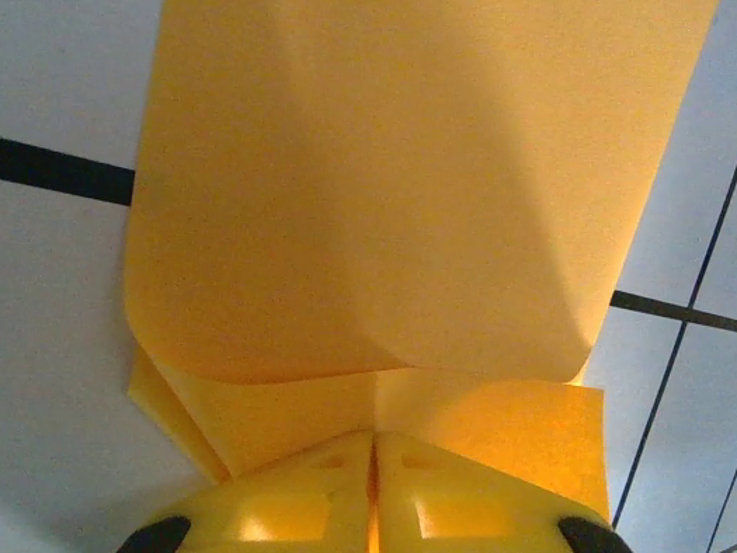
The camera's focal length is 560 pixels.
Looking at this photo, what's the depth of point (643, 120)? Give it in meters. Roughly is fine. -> 0.12 meters.
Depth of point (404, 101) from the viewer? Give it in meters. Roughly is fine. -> 0.08 meters.
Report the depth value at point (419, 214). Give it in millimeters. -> 87 millimeters.
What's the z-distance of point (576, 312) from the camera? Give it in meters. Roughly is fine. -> 0.12 meters.
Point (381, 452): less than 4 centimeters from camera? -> No.
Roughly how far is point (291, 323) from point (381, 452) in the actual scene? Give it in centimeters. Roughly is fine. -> 2 centimeters.
